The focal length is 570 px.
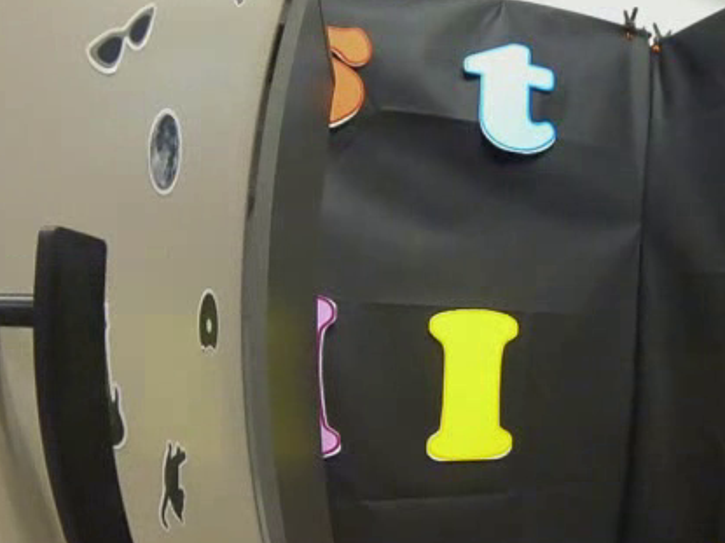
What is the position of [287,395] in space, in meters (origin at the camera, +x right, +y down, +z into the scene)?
(-0.066, 0.114, 0.458)

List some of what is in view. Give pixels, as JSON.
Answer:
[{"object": "door", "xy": [116, 248]}]

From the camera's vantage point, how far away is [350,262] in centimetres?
88.1

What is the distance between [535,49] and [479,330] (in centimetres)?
61.0

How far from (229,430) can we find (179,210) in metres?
0.163

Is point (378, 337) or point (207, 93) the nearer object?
point (207, 93)

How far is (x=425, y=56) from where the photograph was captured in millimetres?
925

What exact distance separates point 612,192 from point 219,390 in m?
0.844

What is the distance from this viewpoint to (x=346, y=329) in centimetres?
87.4

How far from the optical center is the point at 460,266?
0.899 meters

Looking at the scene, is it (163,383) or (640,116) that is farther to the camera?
(640,116)

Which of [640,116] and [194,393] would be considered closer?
[194,393]

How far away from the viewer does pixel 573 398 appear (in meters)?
0.892

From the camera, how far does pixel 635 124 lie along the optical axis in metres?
0.955

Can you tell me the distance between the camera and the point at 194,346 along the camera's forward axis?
0.969 ft

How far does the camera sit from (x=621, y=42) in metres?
0.982

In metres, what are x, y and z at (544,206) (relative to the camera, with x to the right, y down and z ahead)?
(0.308, -0.130, 0.920)

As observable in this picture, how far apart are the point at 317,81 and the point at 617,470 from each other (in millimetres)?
880
